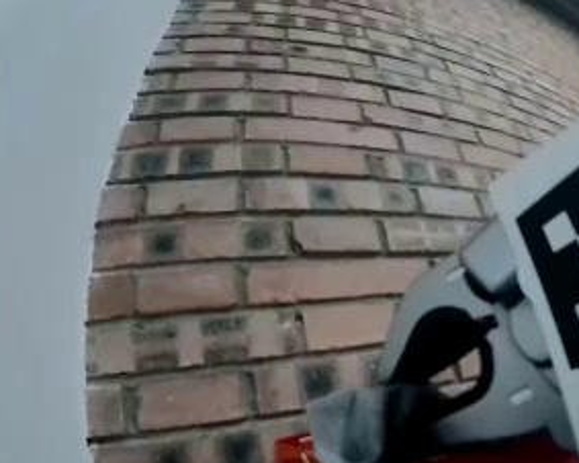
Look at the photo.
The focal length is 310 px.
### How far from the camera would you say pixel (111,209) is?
Approx. 39.3 cm

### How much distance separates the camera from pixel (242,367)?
Approx. 30.6 cm

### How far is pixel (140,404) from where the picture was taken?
Approx. 28.2 cm

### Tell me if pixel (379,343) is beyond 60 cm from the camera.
No

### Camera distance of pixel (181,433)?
Approx. 26.9 cm

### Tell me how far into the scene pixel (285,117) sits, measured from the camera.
Approx. 49.4 cm

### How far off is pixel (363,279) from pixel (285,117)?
Approx. 28.2 cm

